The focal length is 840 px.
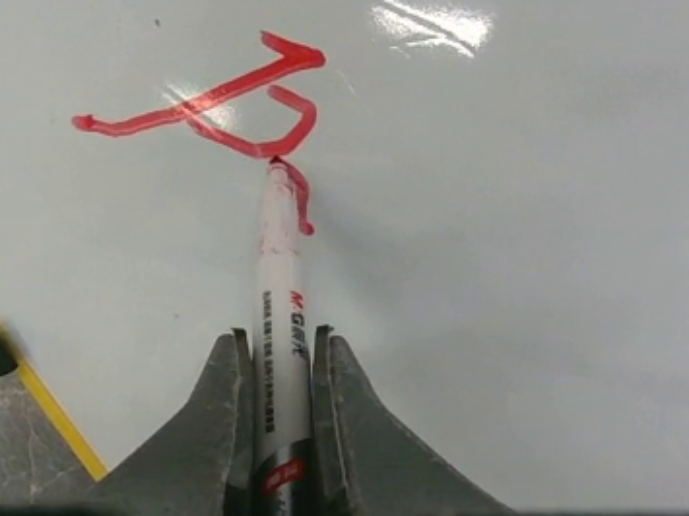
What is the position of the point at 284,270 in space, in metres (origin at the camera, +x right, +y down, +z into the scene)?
(-0.011, 0.002, 0.155)

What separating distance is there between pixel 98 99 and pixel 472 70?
0.087 metres

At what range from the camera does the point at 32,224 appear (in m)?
0.215

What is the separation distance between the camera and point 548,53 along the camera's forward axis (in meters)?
0.158

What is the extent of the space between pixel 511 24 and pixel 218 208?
7.8cm

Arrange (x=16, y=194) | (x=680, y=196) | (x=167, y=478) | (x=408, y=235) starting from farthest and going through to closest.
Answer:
1. (x=16, y=194)
2. (x=408, y=235)
3. (x=680, y=196)
4. (x=167, y=478)

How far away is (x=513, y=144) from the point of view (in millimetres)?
167

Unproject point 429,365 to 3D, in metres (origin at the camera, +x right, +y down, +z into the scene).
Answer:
(0.019, 0.025, 0.194)

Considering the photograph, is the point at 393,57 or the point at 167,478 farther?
the point at 393,57

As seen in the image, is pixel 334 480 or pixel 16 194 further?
pixel 16 194

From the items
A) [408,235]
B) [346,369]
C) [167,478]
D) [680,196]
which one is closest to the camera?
[167,478]

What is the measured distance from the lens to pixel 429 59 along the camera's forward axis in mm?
165

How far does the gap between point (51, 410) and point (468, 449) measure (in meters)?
0.122

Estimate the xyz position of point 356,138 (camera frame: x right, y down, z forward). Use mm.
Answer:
(2, -25, 177)

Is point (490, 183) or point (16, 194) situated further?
point (16, 194)

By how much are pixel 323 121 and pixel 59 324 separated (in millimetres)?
100

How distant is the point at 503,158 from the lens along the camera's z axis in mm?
169

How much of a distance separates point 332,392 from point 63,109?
0.122 metres

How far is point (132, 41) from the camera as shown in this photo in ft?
0.602

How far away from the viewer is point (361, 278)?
190 millimetres

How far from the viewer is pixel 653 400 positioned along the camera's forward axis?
0.592ft

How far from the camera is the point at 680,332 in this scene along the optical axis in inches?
6.77

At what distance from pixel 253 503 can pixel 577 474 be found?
13.6 centimetres
